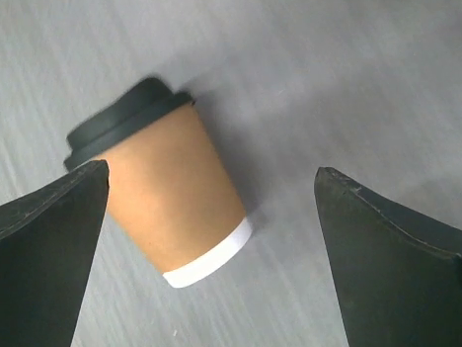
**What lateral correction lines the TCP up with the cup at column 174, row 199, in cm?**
2.0 centimeters to the left

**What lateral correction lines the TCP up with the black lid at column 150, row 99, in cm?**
3.5 centimeters to the left

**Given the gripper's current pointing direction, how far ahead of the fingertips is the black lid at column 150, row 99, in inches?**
~2.8 inches

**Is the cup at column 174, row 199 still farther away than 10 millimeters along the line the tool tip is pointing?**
yes

